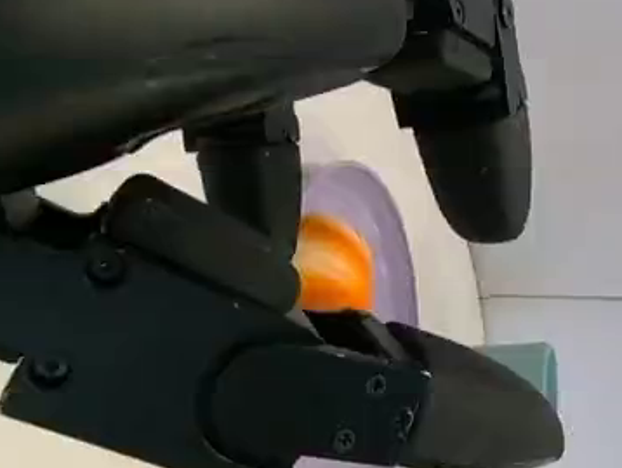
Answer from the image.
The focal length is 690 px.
In this picture, how far from the camera is the point at column 52, row 444? Measure in m. A rough figure will do. -> 0.24
In this picture, how far from the camera is the point at column 28, row 0? Measure in m. A rough figure will do. -> 0.06
In this picture, how far from the camera is the point at column 605, row 427? Measure in m. A rough figure will do. -> 0.73
In this picture, how far from the camera is the point at column 332, row 133? Measure in m. A rough figure will do. -> 0.44
